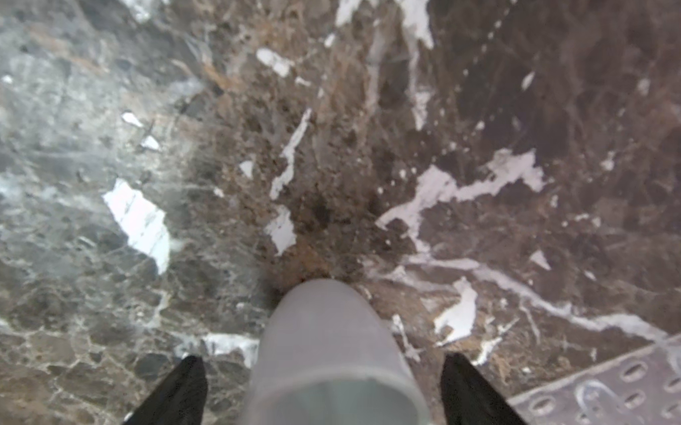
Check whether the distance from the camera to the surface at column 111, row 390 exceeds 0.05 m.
yes
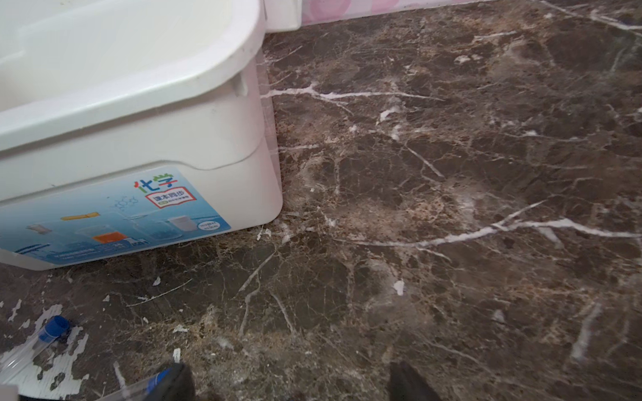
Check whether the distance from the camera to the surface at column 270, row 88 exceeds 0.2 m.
yes
